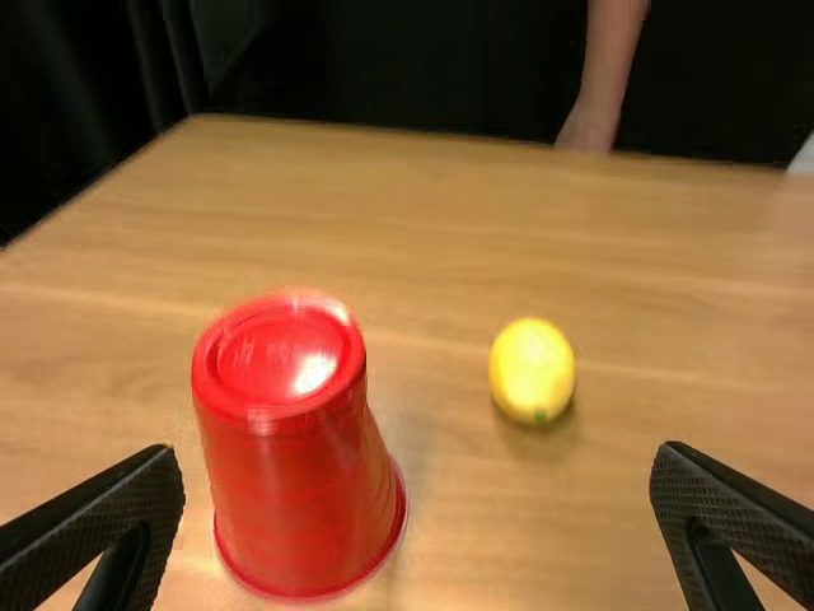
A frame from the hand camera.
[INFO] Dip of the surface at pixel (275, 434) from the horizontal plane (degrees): 79
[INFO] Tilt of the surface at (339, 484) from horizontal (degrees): 83
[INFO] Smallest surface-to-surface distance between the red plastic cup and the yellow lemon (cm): 6.4
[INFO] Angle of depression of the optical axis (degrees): 41
